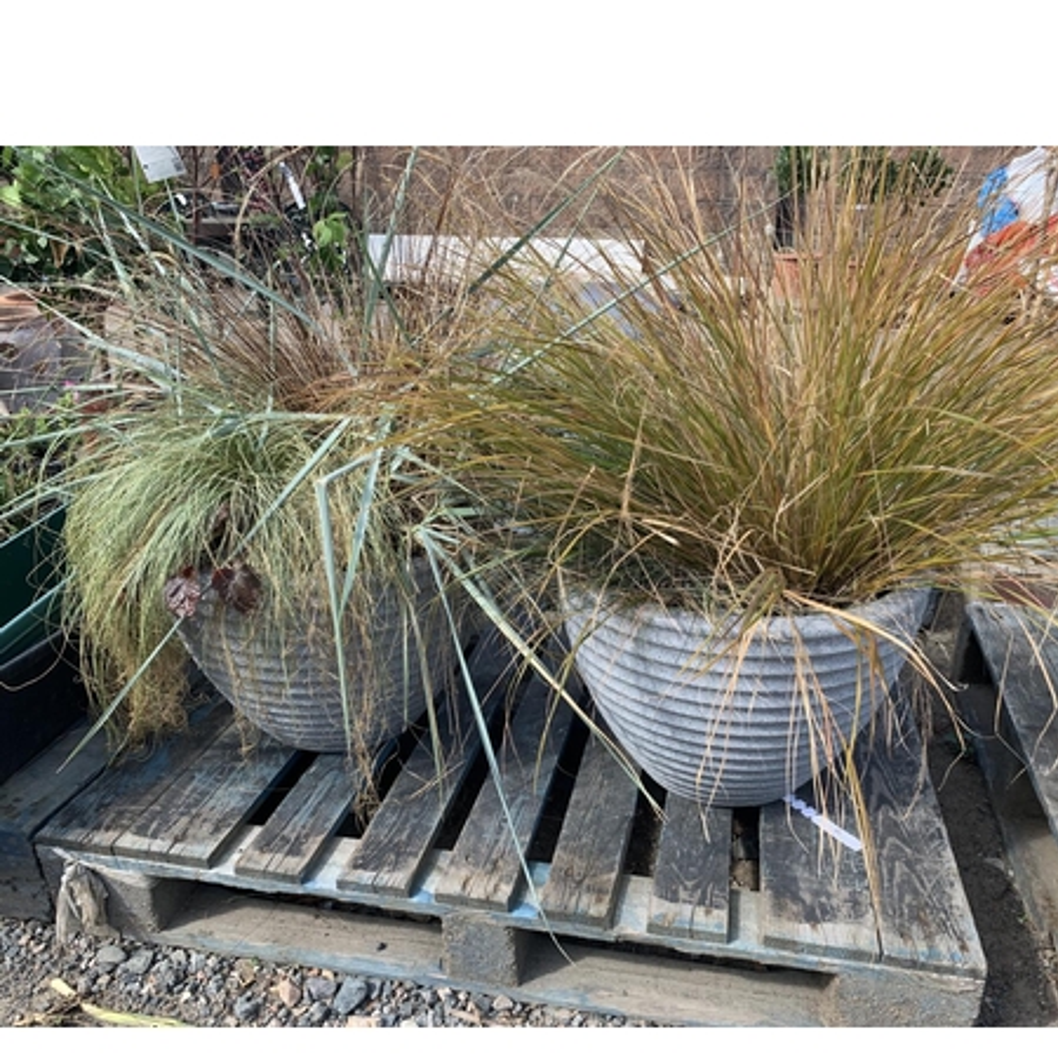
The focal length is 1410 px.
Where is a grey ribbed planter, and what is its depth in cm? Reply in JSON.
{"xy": [748, 701], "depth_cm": 148.0}
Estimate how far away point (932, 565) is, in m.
1.444
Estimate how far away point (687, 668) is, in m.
1.467
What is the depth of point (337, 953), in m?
1.644
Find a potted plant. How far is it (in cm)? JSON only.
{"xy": [276, 487], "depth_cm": 160.5}
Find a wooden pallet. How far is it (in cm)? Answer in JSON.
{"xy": [567, 896], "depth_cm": 153.2}
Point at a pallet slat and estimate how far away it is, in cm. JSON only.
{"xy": [431, 784], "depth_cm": 167.9}
